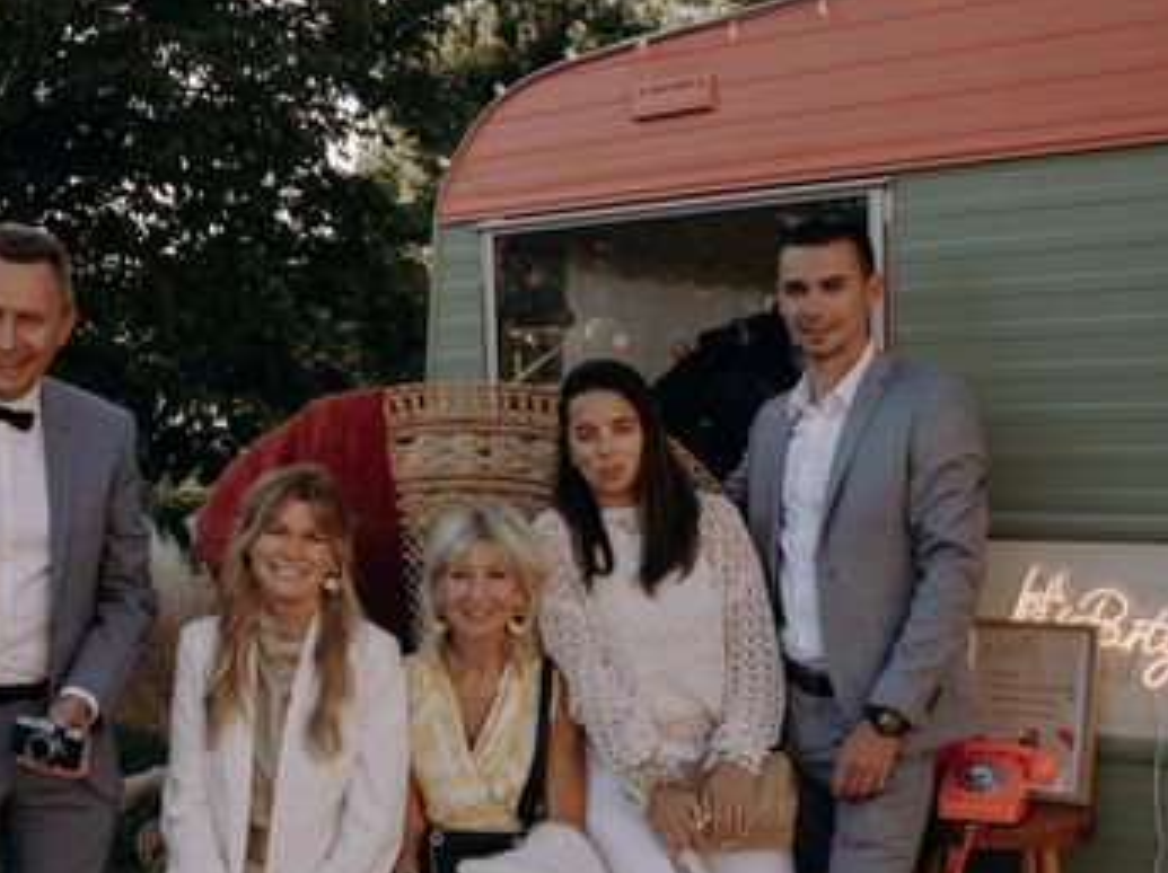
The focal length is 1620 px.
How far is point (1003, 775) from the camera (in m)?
3.71
